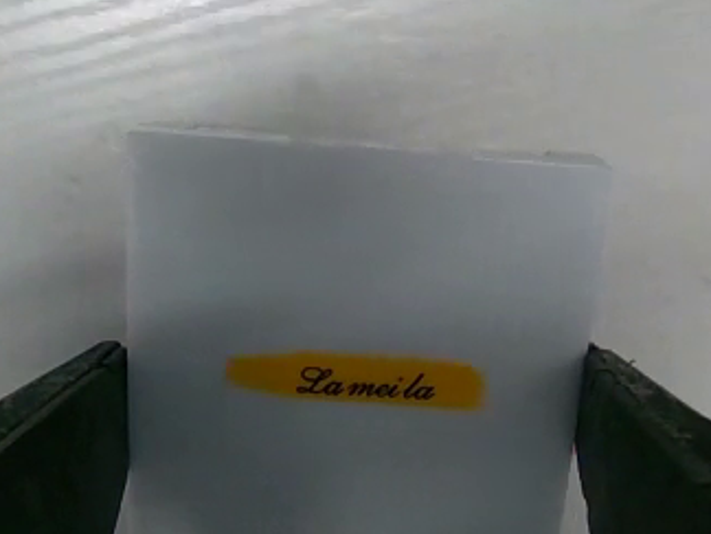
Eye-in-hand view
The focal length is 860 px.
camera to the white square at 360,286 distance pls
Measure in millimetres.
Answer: The depth is 138 mm.
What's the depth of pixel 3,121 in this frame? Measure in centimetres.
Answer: It's roughly 14.9 cm from the lens.
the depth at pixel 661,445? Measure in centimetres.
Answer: About 9.8 cm.
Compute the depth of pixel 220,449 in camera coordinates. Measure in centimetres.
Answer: Approximately 14.5 cm.
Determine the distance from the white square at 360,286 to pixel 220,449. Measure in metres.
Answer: 0.036 m or so.
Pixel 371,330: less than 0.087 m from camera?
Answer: No
